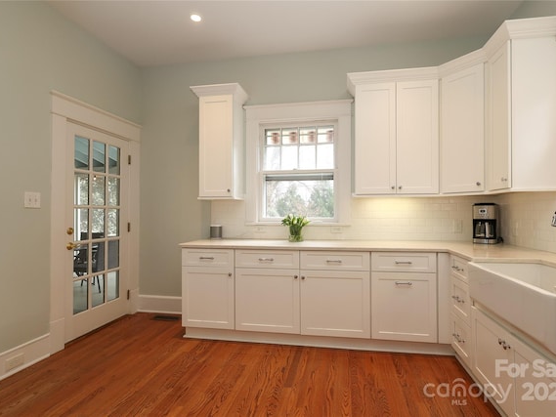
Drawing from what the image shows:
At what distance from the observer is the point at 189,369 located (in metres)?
2.42

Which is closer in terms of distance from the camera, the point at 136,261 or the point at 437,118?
the point at 437,118

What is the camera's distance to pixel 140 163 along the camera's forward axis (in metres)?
3.84

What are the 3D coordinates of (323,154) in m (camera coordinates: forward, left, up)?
(3.46, -0.51, 0.59)

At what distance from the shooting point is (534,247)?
240cm

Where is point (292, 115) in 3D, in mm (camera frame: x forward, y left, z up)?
(3447, -163, 1023)

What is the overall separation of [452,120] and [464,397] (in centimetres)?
217

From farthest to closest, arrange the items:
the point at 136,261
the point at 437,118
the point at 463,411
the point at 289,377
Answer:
1. the point at 136,261
2. the point at 437,118
3. the point at 289,377
4. the point at 463,411

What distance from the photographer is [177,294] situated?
3.76 meters

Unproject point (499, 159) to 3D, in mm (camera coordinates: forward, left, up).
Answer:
(2359, -1692, 373)

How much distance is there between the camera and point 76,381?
2.27 m

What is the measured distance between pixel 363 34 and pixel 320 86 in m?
0.64

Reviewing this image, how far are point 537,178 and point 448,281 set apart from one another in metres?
1.00

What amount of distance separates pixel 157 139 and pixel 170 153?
252 mm

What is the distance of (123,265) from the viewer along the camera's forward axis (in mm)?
3641

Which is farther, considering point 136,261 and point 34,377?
point 136,261

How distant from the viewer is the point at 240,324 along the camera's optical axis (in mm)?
2903

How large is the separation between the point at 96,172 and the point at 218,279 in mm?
1693

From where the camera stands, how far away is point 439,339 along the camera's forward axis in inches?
100

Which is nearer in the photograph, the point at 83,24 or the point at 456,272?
the point at 456,272

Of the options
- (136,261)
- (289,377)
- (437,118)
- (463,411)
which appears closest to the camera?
(463,411)

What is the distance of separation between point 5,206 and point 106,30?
1933 millimetres

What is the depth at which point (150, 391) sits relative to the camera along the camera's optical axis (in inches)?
83.9
